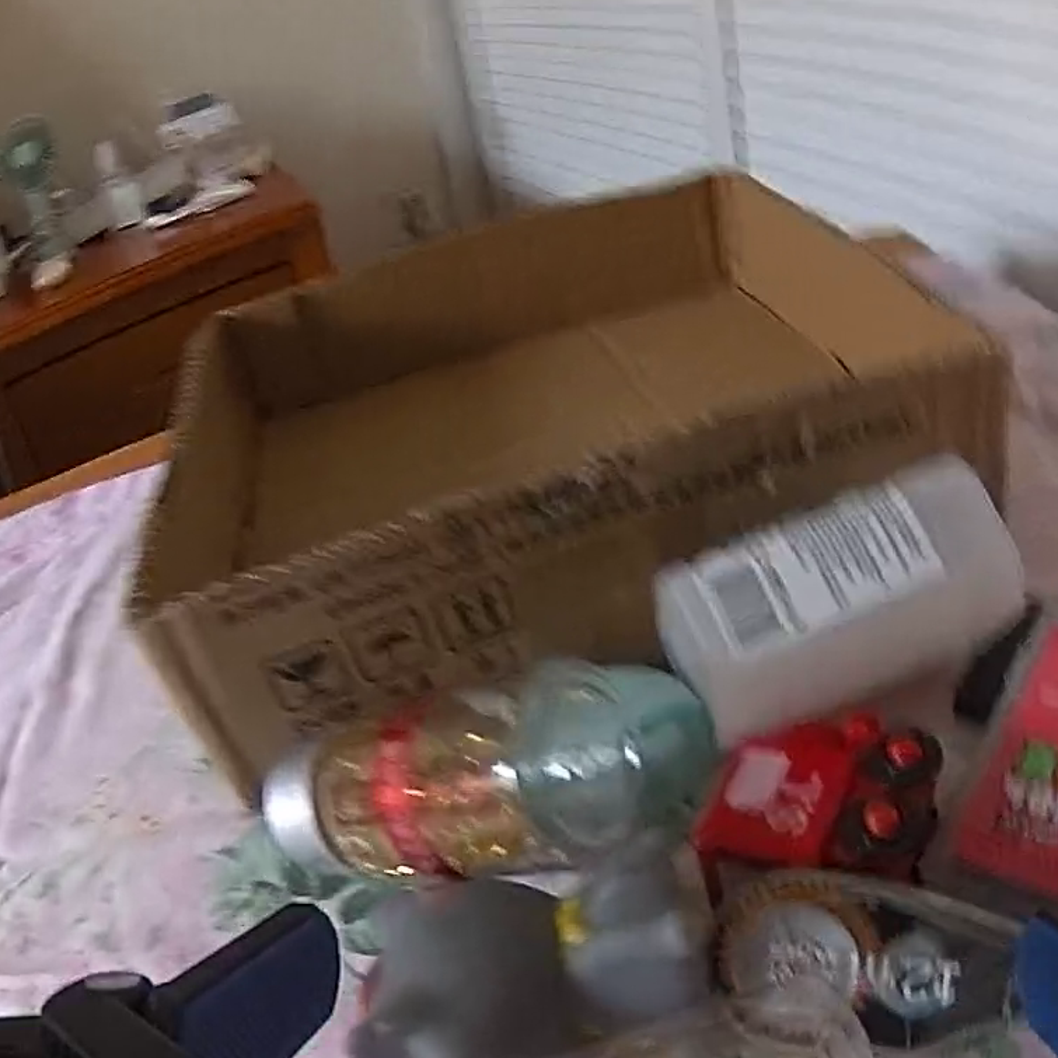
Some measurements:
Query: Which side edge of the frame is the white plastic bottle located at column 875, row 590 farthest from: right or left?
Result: Left.
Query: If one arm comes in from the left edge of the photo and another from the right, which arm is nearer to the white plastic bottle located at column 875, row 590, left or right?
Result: Right.
